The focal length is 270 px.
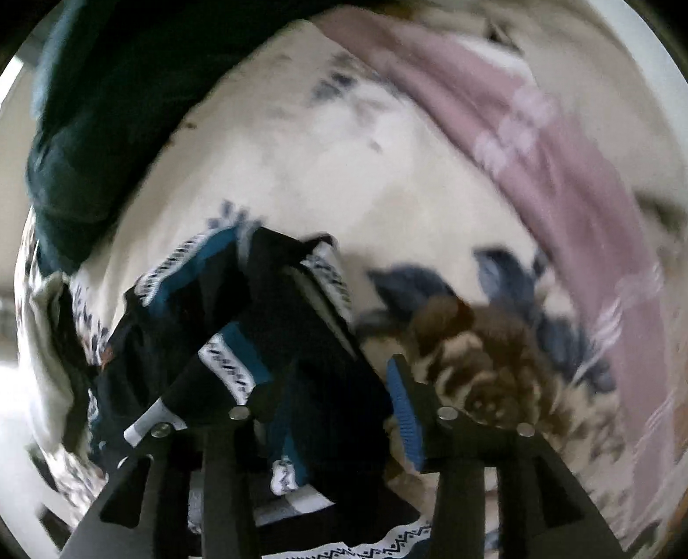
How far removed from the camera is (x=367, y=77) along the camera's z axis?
20.5cm

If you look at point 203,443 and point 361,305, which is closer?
point 203,443

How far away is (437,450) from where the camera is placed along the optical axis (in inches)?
2.29

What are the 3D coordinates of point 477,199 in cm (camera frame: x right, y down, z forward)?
(9.2, -5.6, 16.2)

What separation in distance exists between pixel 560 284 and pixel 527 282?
0.028 m

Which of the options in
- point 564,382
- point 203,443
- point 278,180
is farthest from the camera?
point 278,180

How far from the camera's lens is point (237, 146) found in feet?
0.733

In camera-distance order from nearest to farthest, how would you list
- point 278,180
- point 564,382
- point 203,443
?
point 203,443, point 564,382, point 278,180

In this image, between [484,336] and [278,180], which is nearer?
[484,336]

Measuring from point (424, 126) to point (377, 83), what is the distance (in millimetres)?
73

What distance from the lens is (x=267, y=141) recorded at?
8.49 inches

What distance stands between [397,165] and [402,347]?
13.0 cm

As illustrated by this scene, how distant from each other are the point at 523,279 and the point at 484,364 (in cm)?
6.2

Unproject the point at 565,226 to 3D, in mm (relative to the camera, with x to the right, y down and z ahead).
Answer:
(149, -37, 130)

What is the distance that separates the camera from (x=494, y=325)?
14.7 cm

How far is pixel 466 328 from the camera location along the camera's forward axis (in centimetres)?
15.1

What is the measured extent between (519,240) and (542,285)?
0.035 m

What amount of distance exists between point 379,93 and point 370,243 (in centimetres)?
14.8

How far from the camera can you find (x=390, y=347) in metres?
0.160

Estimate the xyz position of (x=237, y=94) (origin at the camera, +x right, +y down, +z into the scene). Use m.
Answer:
(-0.129, -0.222, 0.242)

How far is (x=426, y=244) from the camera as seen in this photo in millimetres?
167

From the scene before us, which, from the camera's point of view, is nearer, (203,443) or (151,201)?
(203,443)

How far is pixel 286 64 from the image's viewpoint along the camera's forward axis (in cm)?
23.3
